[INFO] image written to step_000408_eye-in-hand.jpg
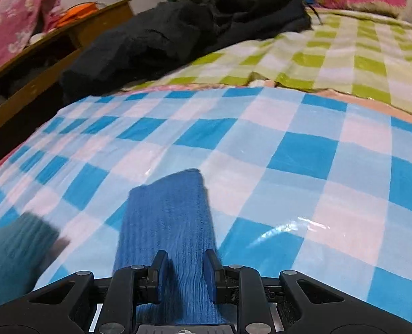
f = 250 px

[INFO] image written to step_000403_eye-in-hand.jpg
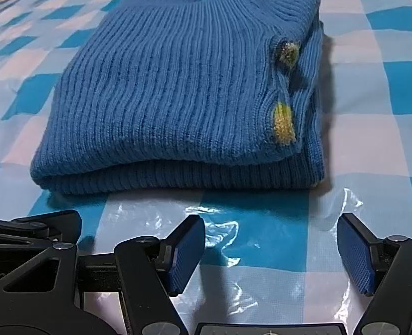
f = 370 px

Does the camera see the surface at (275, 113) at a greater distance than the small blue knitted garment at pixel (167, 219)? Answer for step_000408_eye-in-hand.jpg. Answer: Yes
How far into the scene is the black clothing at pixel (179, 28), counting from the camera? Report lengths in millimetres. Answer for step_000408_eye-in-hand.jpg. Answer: 446 millimetres
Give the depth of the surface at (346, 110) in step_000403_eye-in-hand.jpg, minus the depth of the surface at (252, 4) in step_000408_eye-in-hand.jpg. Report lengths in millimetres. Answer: -296 millimetres
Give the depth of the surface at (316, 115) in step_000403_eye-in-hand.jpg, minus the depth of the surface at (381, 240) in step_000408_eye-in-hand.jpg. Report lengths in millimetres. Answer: 49 millimetres
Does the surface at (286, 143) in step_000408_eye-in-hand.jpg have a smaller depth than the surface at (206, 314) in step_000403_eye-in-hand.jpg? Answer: No
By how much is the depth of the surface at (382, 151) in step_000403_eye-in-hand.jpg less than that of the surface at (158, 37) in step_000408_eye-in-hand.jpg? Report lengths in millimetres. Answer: 235 millimetres
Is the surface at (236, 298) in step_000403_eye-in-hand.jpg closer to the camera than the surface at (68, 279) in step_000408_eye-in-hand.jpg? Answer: No
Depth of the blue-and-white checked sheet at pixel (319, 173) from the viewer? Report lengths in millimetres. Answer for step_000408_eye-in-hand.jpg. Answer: 195 millimetres
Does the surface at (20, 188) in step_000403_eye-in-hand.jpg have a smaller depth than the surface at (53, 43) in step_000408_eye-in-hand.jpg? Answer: Yes
